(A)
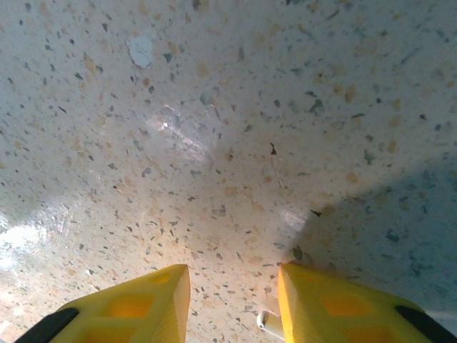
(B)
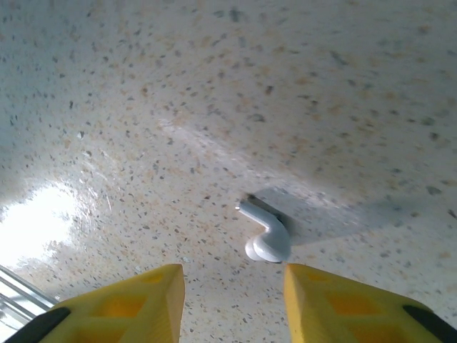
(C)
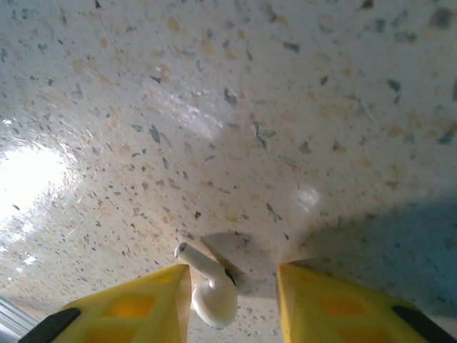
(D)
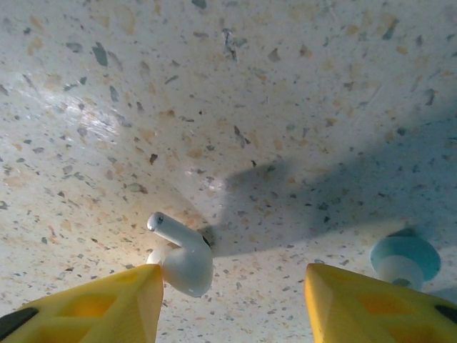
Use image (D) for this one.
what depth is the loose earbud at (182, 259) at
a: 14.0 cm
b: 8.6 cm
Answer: b
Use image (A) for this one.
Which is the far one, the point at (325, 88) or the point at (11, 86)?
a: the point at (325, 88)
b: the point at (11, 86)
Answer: b
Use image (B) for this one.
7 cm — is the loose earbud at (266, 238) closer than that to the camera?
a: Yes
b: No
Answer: b
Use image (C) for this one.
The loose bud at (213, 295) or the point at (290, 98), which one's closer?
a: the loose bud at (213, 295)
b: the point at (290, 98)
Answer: b
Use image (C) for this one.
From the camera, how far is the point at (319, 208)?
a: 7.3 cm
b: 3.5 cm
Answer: a
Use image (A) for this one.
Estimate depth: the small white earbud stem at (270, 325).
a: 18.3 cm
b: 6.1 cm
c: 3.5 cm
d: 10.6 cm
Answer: d
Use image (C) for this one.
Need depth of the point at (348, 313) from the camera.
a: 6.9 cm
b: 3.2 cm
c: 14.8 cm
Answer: a
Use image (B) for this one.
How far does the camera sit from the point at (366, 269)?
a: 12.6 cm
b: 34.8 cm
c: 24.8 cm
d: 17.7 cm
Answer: a
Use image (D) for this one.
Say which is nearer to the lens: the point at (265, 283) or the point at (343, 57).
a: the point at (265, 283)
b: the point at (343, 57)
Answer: b
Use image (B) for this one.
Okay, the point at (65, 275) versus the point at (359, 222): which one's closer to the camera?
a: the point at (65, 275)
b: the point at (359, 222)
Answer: b
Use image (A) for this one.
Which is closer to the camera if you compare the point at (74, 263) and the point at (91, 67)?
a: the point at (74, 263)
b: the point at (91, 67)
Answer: b
